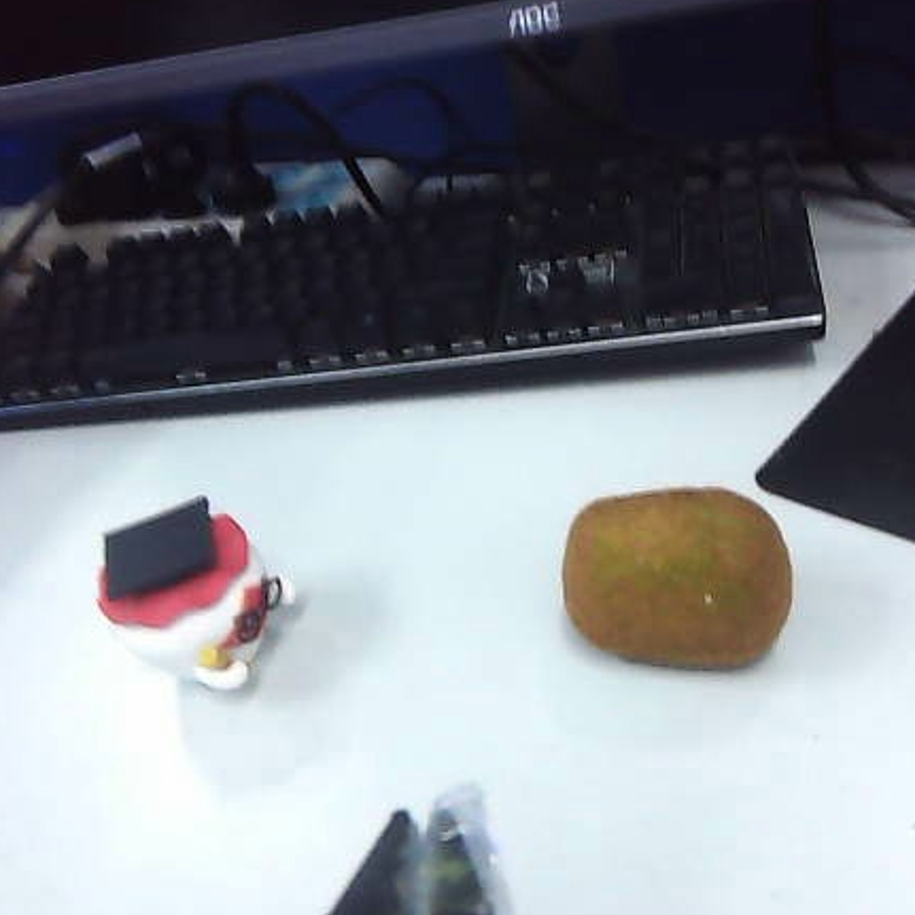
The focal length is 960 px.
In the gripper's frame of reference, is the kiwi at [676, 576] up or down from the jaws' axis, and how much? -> down by 0.099 meters
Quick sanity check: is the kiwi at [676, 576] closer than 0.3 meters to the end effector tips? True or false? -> true
